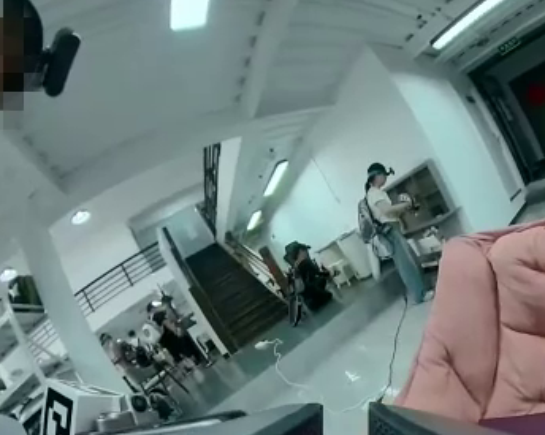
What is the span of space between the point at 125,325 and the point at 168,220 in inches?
141.76

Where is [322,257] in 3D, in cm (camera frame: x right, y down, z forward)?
(87.6, 69.1, 417.7)

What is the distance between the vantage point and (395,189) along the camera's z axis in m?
2.843

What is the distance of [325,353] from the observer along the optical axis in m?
2.287

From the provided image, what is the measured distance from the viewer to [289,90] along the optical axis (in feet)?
10.215

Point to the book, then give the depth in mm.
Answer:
[542,431], 129 mm

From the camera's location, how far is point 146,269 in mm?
7575

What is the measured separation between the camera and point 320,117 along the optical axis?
3785mm

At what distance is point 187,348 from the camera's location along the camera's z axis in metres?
4.627

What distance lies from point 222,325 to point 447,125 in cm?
472.3

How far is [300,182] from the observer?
15.972 feet

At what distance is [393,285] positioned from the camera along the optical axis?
2.812 metres

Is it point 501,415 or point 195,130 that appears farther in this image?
point 195,130

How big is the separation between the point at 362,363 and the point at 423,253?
170.1 centimetres

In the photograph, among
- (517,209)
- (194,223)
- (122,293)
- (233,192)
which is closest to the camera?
(517,209)

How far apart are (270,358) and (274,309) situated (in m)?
2.139

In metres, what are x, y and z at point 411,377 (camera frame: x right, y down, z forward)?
(0.316, 0.371, 0.408)

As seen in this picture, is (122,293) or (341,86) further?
(122,293)
